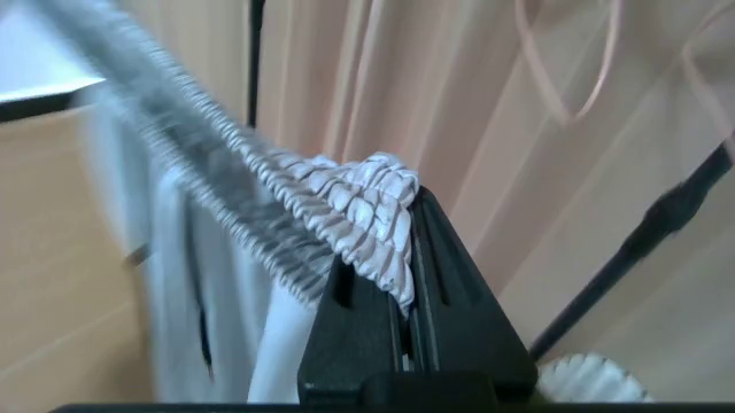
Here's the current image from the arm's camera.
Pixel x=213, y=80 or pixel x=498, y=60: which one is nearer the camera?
Pixel x=498, y=60.
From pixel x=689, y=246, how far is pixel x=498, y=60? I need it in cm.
42.7 centimeters.
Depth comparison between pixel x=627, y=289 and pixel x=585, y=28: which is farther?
Pixel x=627, y=289.
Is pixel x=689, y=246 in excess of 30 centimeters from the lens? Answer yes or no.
Yes.
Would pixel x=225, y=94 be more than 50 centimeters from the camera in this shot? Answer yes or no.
Yes.
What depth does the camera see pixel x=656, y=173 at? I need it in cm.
56.7 centimeters.
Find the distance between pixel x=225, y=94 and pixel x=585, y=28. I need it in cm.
88.1 centimeters.
